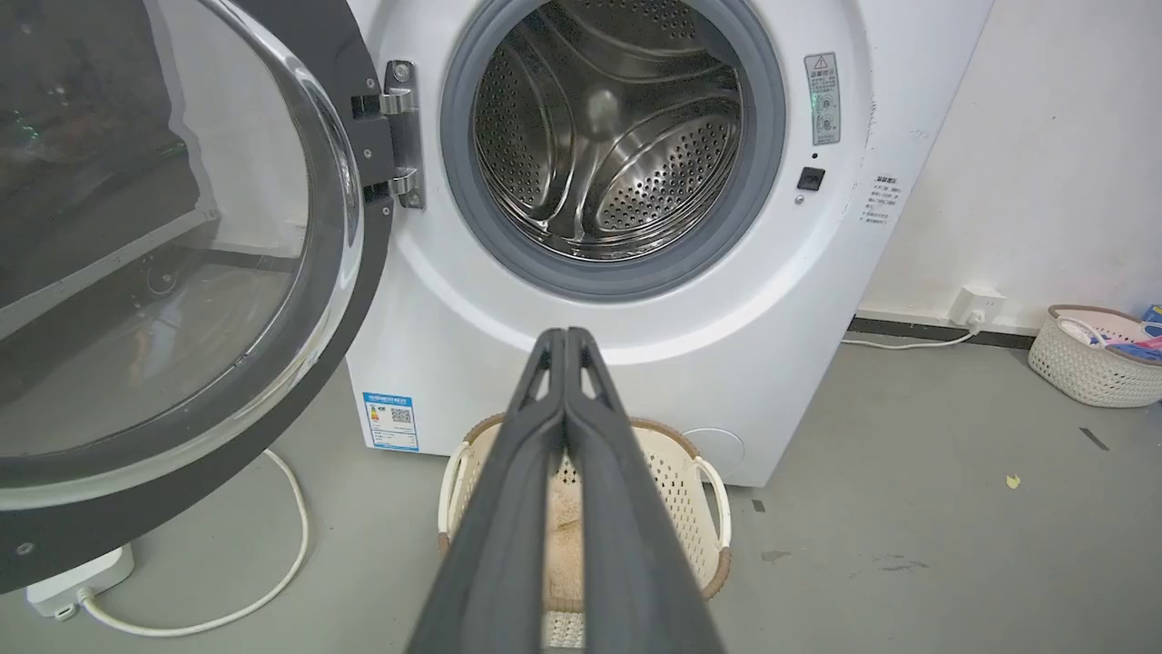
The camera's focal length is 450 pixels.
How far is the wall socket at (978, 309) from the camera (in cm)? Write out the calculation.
Physical span ≈ 10.5 cm
Edges: (956, 298), (995, 317)
Span in the image = sqrt((995 - 956)^2 + (317 - 298)^2) = 43 px
Depth = focal length * physical span / span in the image = 450 * 10.5 / 43 = 109.9 cm
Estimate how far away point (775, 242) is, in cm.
47.9
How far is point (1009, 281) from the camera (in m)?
1.049
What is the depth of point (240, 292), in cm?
34.0
